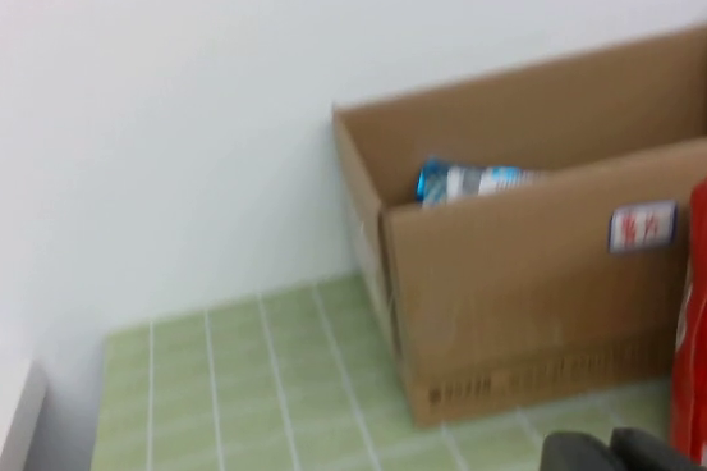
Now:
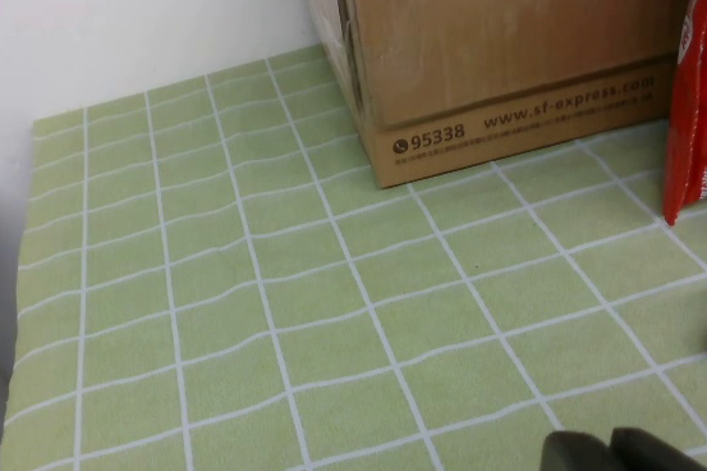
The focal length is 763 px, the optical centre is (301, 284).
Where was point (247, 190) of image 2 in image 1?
[296, 419]
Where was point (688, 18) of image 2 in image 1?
[682, 315]
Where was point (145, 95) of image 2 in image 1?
[205, 312]
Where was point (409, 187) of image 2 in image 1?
[443, 426]
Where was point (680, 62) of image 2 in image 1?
[677, 350]
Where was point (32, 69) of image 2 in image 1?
[107, 292]
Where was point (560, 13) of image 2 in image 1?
[571, 296]
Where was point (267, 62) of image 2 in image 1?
[315, 288]
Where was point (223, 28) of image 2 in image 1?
[275, 259]
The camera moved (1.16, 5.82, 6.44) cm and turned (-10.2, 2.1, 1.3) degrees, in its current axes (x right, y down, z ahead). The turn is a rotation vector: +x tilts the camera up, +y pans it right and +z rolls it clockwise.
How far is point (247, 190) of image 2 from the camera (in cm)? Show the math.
Same point in image 1: (296, 419)
Lens distortion: small
Corrected for the turn = (296, 419) rotated by (10.2, -2.1, -1.3) degrees = (270, 282)
Disparity in y = 282 - 190 = 92 px
Pixels from centre = 282 - 284 = -2 px
Depth = (focal length * move down - pixels from centre * move ahead) / disparity = (763 * 5.82 - (-2) * 6.44) / 92 = (4440.66 - (-12.88)) / 92 = 4453.54 / 92 = 48.4 cm
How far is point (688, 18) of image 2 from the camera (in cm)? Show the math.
Same point in image 1: (682, 315)
Lens distortion: small
Corrected for the turn = (682, 315) rotated by (10.2, -2.1, -1.3) degrees = (650, 171)
Disparity in y = 171 - 18 = 153 px
Pixels from centre = 171 - 284 = -113 px
Depth = (focal length * move down - pixels from centre * move ahead) / disparity = (763 * 5.82 - (-113) * 6.44) / 153 = (4440.66 - (-727.72)) / 153 = 5168.38 / 153 = 33.8 cm
